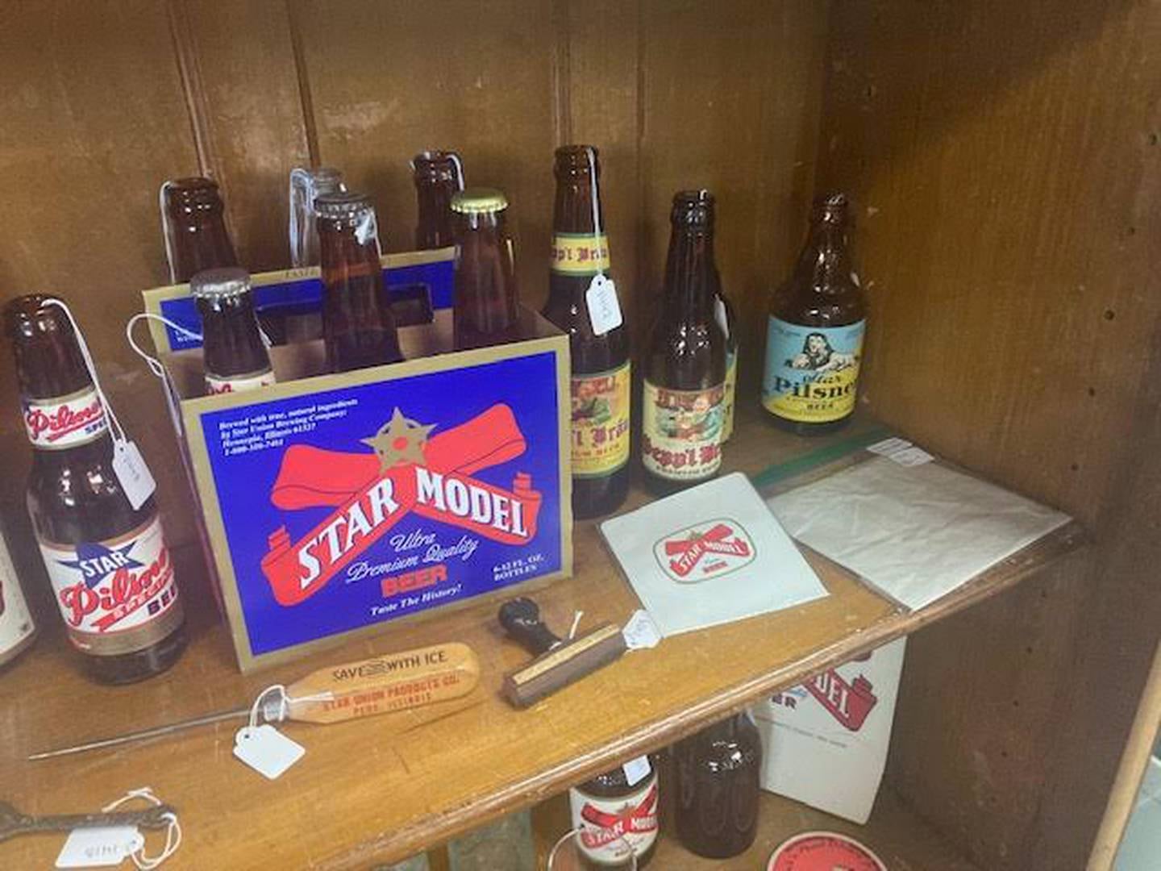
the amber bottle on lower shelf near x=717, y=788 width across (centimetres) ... 5.7
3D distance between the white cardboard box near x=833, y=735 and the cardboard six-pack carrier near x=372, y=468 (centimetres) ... 46.9
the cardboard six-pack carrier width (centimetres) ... 18.7
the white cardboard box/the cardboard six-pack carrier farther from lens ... white cardboard box
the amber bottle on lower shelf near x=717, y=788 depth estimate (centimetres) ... 99.2
